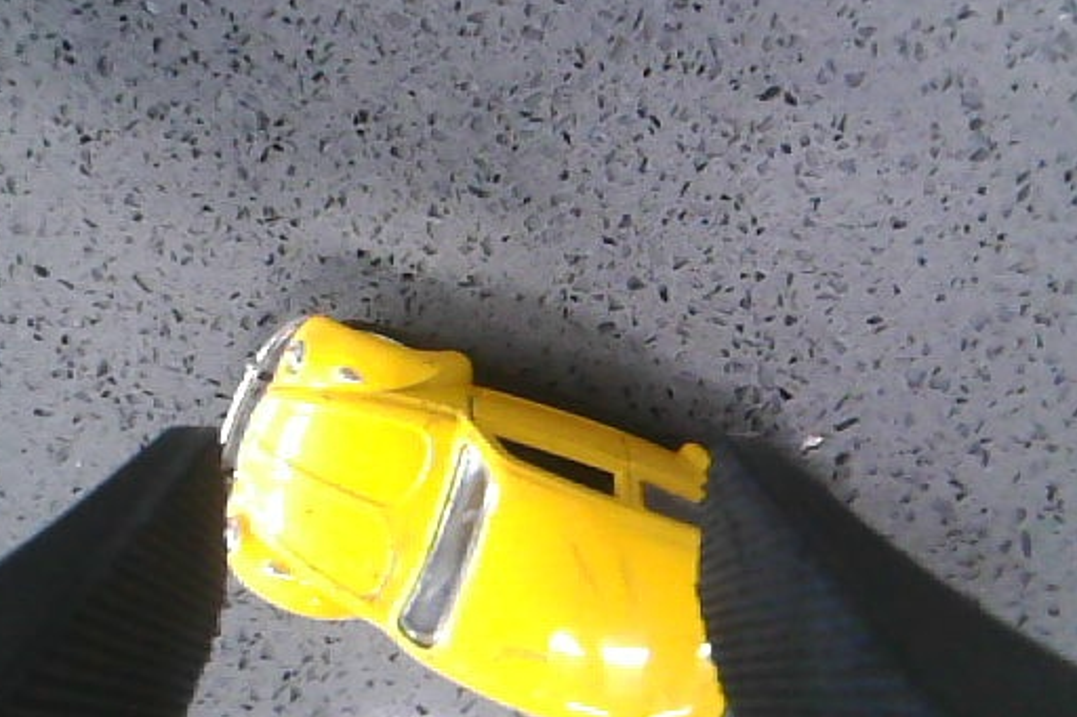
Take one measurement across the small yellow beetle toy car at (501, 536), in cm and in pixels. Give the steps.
Physical size ≈ 4.4 cm
Endpoints: (448, 676), (551, 409)
Size in the image = √((551 - 448)² + (676 - 409)²) = 286 px
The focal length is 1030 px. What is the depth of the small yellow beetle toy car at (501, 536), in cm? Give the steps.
Depth = focal length · physical size / size in the image = 1030 · 4.4 / 286 = 15.8 cm
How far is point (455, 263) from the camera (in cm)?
19.4
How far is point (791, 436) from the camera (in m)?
0.195
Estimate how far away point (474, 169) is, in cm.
19.3
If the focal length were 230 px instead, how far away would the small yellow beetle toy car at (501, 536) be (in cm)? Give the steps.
Depth = focal length · physical size / size in the image = 230 · 4.4 / 286 = 3.5 cm
